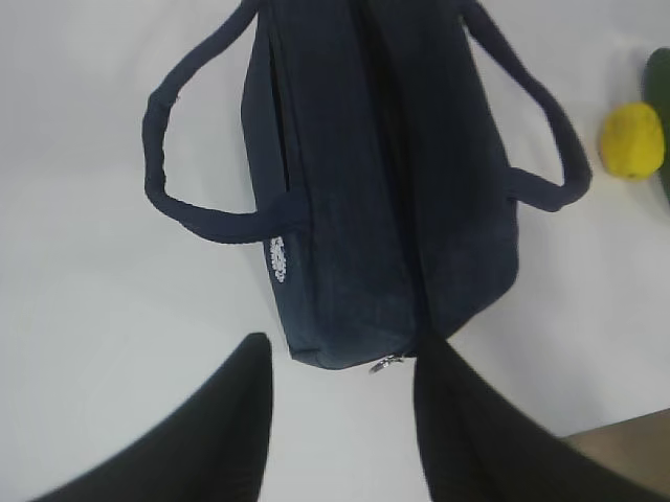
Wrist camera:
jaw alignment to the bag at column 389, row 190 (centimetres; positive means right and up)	2.3, 0.5
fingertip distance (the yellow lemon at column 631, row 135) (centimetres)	42.8
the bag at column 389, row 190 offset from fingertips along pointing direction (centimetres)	14.4
